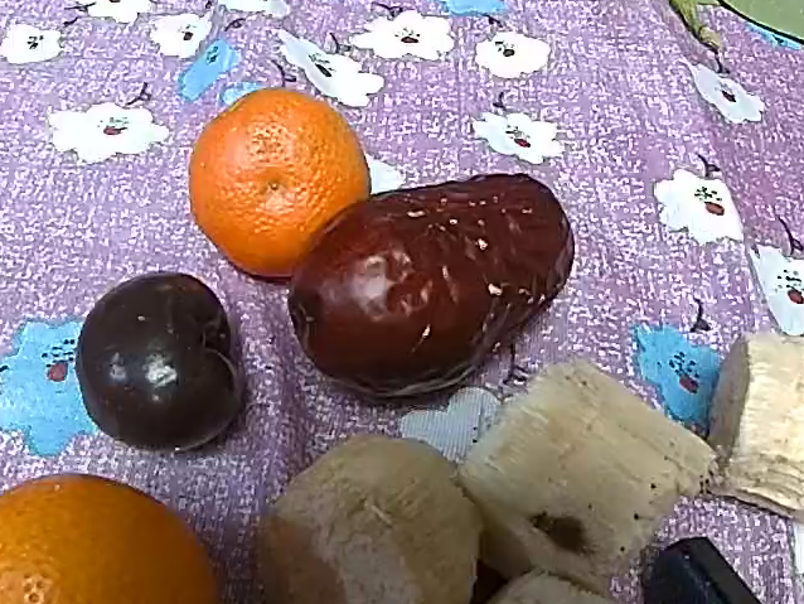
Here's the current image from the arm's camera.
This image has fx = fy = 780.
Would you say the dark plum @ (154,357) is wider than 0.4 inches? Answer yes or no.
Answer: Yes
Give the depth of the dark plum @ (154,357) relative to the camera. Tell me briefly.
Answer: The camera is separated from the dark plum @ (154,357) by 4.5 inches.
